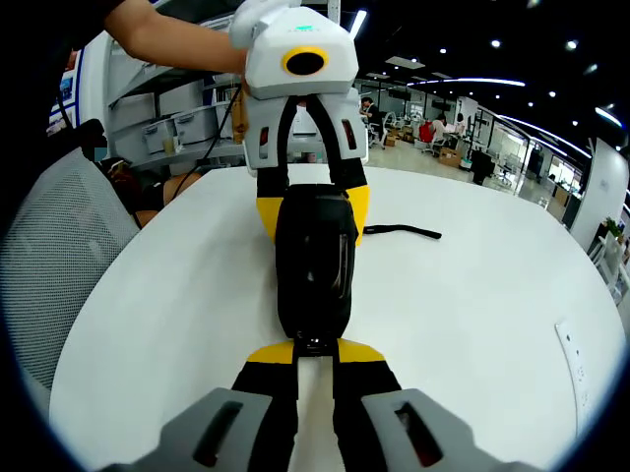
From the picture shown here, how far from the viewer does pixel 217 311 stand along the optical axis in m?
0.147

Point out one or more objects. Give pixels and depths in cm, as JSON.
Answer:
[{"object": "case", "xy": [315, 256], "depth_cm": 9.7}]

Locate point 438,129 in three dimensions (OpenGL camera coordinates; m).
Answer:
(2.699, 2.568, -3.627)

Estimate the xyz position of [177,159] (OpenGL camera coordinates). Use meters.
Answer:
(-0.760, 0.448, -0.869)

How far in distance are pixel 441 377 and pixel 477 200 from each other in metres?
0.411

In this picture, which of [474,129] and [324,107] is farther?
[474,129]

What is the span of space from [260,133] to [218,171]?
0.364 m

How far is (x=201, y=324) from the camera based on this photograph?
0.444ft

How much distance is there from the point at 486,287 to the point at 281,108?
25.7 centimetres

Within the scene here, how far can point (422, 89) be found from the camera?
4214 millimetres

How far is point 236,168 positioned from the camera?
43.8 centimetres

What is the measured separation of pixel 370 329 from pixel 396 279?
0.195 feet

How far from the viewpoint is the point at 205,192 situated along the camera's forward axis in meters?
0.335

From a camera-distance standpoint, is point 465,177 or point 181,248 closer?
point 181,248

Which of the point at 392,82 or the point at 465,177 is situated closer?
the point at 465,177

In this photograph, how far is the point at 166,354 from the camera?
0.356 feet

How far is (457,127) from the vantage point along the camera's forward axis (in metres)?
3.459

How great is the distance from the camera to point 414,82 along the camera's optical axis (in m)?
4.131
